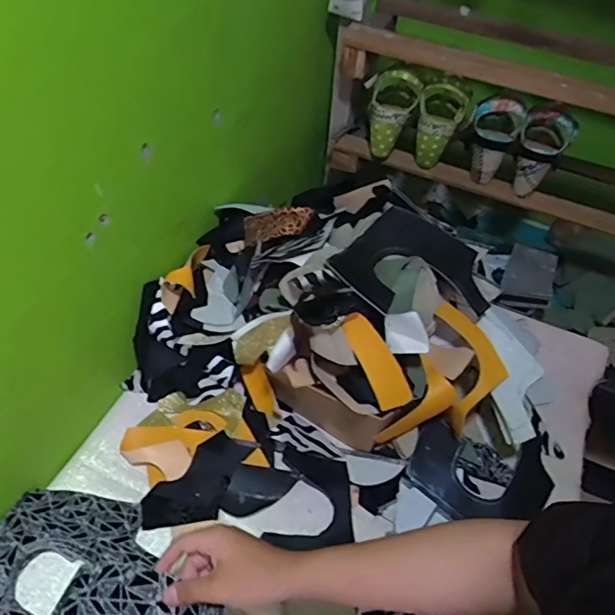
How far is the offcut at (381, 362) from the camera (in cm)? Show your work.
Edge pixels: (354, 313), (400, 407)
True size ≈ 12.1 cm
Size in the image = √((400 - 354)² + (407 - 313)²) = 105 px
Focal length ≈ 530 px
Depth = focal length · true size / size in the image = 530 · 12.1 / 105 = 61.1 cm
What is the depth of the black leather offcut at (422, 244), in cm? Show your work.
Edge pixels: (327, 260), (475, 260)
True size ≈ 18.4 cm
Size in the image = 475 - 327 = 148 px
Depth = focal length · true size / size in the image = 530 · 18.4 / 148 = 65.9 cm
